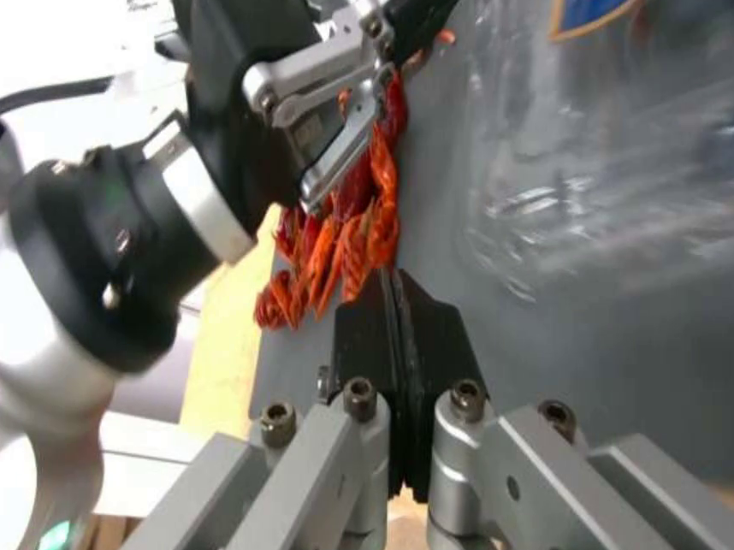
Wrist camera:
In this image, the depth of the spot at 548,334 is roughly fifteen centimetres.
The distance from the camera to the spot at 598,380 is thirteen centimetres.
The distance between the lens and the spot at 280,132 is fifteen centimetres.
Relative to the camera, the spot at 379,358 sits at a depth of ten centimetres.
